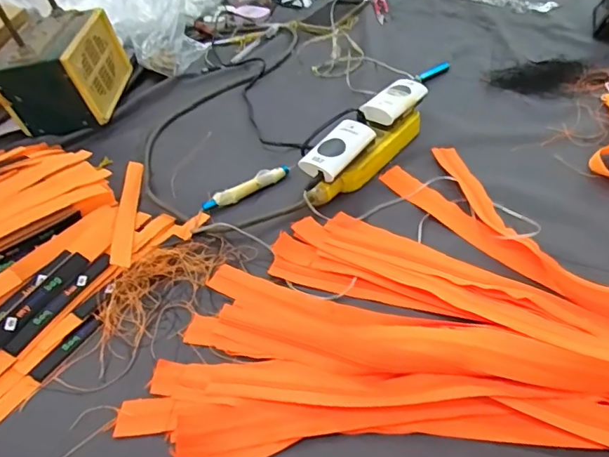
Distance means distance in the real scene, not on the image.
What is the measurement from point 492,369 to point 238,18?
88.0 centimetres

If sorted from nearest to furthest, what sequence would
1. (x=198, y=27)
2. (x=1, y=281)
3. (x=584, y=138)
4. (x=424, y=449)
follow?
(x=424, y=449) < (x=1, y=281) < (x=584, y=138) < (x=198, y=27)

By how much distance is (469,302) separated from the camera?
17.66 inches

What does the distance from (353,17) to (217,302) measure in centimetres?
69.4

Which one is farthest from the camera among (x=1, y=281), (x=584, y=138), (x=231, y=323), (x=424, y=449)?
(x=584, y=138)

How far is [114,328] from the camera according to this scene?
50.8 centimetres

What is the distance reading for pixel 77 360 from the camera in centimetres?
48.8

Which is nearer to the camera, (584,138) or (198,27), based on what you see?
(584,138)

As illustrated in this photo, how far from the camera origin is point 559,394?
0.363 metres

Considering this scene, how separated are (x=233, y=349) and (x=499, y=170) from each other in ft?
1.276

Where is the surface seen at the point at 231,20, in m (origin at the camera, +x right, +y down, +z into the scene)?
(-0.143, -0.421, 1.012)

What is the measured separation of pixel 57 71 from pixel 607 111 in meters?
0.785

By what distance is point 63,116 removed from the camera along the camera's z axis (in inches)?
31.14

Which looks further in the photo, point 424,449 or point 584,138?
point 584,138

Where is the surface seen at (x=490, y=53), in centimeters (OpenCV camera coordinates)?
(31.0, -28.7, 78.0)

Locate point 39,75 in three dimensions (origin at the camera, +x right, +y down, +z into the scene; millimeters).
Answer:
(-385, -223, 752)

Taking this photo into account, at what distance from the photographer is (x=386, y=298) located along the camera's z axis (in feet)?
1.550

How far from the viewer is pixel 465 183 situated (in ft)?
1.882

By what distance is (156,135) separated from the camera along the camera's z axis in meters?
0.765

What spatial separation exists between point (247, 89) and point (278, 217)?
12.93 inches

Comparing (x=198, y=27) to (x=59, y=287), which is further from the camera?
(x=198, y=27)

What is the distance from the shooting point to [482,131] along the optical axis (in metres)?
0.652

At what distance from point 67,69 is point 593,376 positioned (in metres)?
0.752
